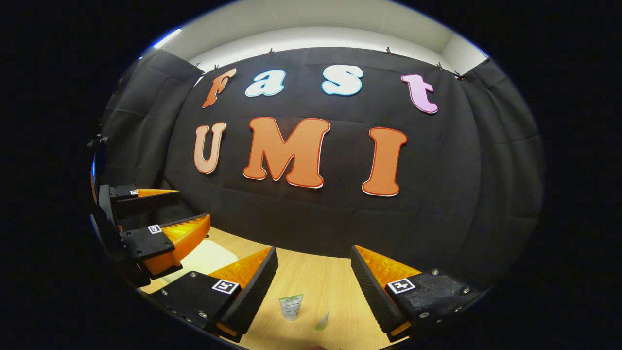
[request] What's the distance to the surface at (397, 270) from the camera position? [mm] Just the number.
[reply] 87
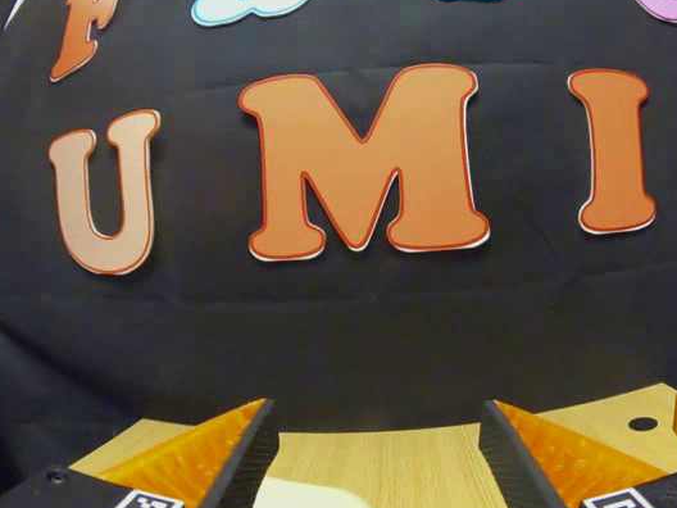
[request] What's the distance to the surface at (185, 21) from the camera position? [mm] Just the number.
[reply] 581
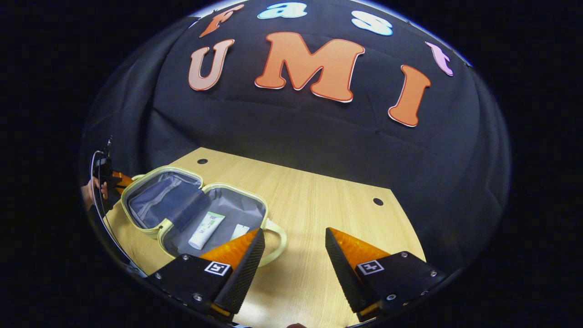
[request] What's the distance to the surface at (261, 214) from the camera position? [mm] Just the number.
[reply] 396
